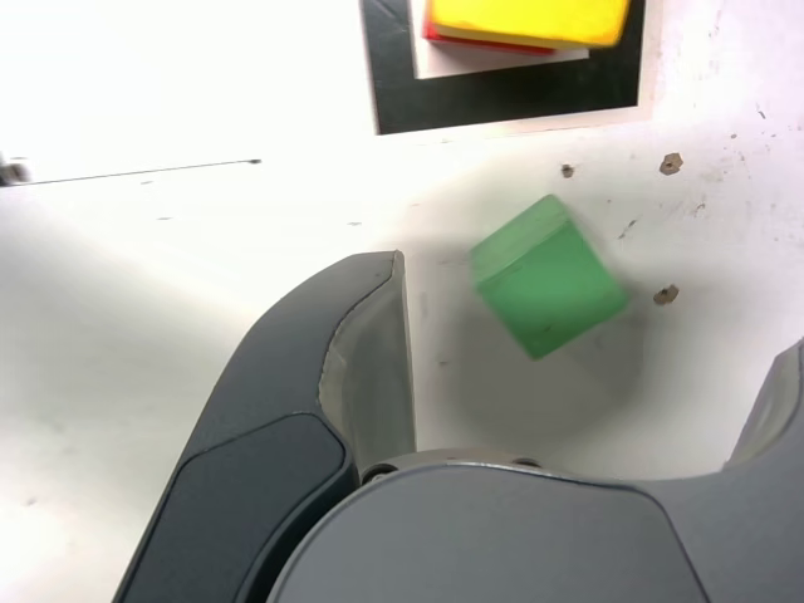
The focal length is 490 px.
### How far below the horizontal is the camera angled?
63°

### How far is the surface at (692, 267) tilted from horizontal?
0°

